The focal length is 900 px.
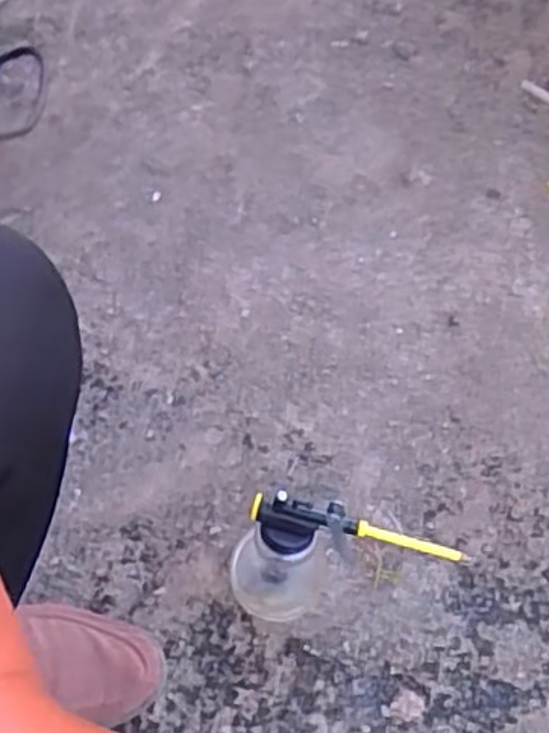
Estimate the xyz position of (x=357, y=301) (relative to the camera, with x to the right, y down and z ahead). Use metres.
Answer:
(0.087, -0.067, 0.953)

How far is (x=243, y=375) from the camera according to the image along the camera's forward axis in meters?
0.91

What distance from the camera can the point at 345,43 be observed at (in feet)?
3.97

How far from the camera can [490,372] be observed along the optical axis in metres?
0.89

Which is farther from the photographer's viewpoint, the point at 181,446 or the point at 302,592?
the point at 181,446

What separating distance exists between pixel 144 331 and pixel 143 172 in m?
0.24

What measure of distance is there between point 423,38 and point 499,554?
2.337 ft

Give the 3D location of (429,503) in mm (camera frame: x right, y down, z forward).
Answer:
(144, 126, 821)

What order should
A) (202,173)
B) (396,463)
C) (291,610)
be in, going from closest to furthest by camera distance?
(291,610) < (396,463) < (202,173)

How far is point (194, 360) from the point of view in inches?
36.31

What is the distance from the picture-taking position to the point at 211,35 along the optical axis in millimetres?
1238

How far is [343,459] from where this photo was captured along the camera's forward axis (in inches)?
33.67

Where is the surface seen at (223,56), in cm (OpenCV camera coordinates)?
(-6.4, -39.5, 121.6)

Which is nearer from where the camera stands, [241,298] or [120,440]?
[120,440]

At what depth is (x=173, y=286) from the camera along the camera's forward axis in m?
0.98

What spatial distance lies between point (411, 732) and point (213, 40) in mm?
911

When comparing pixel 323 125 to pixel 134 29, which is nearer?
pixel 323 125

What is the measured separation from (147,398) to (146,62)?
20.38 inches

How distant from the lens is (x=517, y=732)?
2.293 feet

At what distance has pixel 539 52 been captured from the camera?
1.14 meters

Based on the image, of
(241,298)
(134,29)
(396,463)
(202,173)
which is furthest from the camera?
(134,29)

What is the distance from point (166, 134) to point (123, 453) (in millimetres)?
442

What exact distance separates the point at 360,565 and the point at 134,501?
215 millimetres
